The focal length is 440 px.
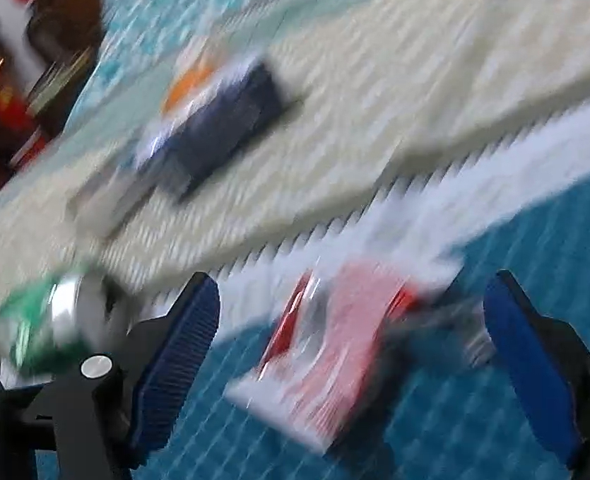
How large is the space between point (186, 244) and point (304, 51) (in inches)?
8.53

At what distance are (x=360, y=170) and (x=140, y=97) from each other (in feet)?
1.30

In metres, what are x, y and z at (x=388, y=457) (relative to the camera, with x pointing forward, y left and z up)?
(0.142, -0.031, -0.080)

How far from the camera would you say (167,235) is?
0.30 meters

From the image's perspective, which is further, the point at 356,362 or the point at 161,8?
the point at 161,8

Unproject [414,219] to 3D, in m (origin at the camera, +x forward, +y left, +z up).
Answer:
(0.197, -0.055, 0.009)

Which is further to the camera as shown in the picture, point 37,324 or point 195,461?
point 37,324

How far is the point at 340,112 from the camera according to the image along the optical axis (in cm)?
28.5

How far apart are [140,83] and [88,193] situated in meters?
0.26

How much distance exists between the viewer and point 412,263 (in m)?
0.18

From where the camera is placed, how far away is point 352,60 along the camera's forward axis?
0.32m

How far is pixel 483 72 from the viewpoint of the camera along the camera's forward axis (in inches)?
9.11

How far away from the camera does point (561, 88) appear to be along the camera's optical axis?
0.628 ft

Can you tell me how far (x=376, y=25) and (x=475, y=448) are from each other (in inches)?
13.42

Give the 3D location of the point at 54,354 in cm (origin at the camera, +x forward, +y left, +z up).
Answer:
(21.1, 13.4, -6.7)

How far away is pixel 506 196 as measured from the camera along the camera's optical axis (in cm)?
17.6

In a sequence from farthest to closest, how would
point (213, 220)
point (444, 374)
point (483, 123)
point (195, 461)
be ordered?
point (213, 220), point (483, 123), point (195, 461), point (444, 374)

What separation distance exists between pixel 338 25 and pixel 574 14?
23.1 cm

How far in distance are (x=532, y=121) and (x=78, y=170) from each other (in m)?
0.51

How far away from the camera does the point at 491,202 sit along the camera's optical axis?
17.9 centimetres

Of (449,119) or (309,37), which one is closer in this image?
(449,119)

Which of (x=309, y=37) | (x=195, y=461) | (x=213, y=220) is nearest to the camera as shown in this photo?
(x=195, y=461)

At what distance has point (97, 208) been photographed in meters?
0.33
